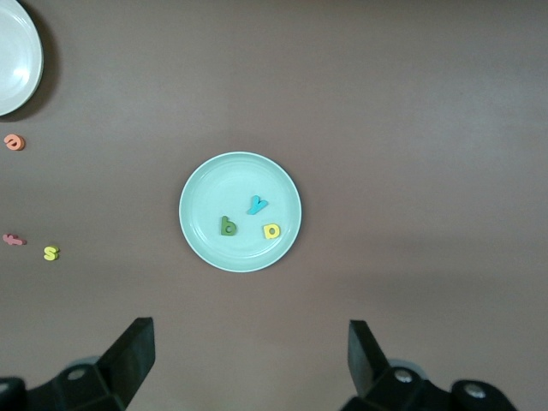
How much is the width of the blue plate at (241, 201)? Use millimeters.
Just about 198 millimetres.
